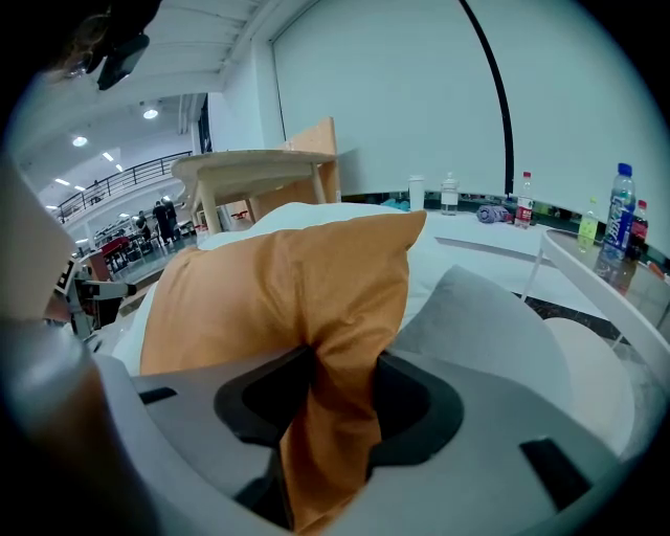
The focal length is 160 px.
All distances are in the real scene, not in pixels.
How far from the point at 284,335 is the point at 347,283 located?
57 millimetres

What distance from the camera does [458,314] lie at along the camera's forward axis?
13.6 centimetres

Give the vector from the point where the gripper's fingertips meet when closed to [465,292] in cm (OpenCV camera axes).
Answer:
(15.2, -2.7, 4.2)

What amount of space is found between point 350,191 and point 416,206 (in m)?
0.558

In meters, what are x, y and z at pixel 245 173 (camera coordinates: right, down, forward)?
(-0.393, -0.413, 0.562)

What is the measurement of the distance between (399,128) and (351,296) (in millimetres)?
1093

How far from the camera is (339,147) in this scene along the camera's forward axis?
1.009 m

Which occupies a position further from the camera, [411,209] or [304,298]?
[411,209]

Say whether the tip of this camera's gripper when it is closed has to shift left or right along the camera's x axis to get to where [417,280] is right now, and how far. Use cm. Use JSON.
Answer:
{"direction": "right", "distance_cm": 10.5}

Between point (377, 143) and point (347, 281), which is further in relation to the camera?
point (377, 143)

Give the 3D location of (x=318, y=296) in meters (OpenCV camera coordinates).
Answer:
(-0.012, 0.018, 0.103)

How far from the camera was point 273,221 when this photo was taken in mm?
367

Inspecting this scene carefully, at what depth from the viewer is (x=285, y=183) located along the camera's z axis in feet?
3.353

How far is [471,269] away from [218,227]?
1104mm

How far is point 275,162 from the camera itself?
0.642 m

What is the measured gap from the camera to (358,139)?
2.932 feet

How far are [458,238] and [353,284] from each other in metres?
0.738

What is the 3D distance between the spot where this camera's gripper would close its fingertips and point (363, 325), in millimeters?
32

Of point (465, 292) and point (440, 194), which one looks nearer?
point (465, 292)

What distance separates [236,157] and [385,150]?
0.838 m

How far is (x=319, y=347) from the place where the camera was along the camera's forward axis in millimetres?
95

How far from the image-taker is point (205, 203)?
1.544ft

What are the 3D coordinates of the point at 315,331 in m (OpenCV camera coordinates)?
(-0.014, 0.040, 0.098)

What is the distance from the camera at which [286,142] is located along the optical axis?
3.265ft

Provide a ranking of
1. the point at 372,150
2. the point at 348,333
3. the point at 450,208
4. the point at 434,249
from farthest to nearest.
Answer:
the point at 372,150 > the point at 450,208 > the point at 434,249 > the point at 348,333

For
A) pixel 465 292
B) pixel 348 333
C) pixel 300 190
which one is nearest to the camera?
pixel 348 333
